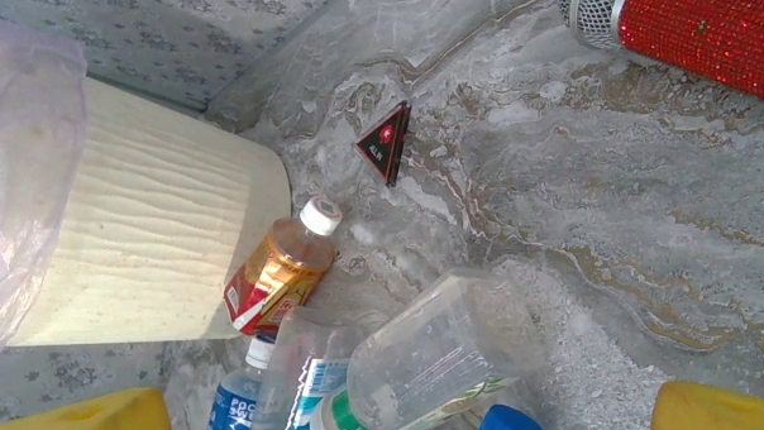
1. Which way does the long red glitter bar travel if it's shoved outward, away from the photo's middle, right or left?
right
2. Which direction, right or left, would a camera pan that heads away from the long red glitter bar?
left
